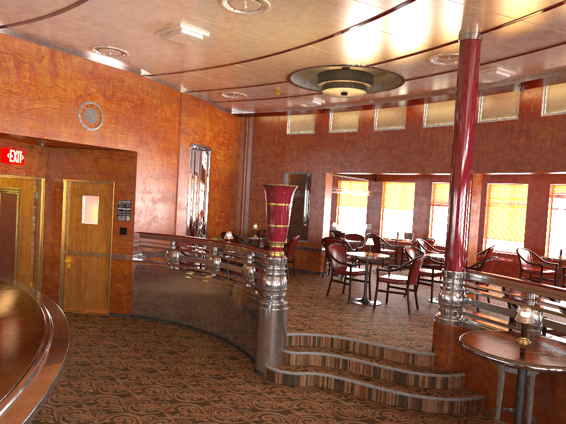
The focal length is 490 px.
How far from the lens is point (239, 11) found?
4.59 m

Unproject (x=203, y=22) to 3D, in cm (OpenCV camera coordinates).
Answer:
(-80, -198, 494)

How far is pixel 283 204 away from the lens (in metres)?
5.11

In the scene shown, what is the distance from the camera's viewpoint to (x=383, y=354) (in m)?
5.14

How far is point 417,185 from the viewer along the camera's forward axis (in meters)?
11.5

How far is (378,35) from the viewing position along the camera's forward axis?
502cm

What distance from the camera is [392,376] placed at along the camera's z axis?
15.9 feet

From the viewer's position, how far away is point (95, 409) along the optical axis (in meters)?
4.16

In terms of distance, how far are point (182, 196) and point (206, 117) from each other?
1.56 metres

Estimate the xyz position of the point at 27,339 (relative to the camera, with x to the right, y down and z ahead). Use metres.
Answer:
(-1.36, 0.65, 2.62)

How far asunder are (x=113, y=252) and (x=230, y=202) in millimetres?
3406

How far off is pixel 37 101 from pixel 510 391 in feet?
19.6

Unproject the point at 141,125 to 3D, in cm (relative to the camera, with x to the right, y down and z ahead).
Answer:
(-208, -138, 721)

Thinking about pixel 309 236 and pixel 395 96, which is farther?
pixel 309 236

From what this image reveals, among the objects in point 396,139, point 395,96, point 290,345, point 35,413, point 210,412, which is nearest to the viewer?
point 35,413

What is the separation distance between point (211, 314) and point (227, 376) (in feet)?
5.00

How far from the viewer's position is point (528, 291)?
14.0 ft

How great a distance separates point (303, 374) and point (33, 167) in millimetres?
4820

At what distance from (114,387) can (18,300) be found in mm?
1552

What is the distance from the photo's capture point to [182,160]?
27.1 feet

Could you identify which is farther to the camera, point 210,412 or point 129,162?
point 129,162

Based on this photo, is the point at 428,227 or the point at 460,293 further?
the point at 428,227

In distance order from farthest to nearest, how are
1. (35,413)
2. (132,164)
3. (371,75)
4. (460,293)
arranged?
(132,164) → (371,75) → (460,293) → (35,413)
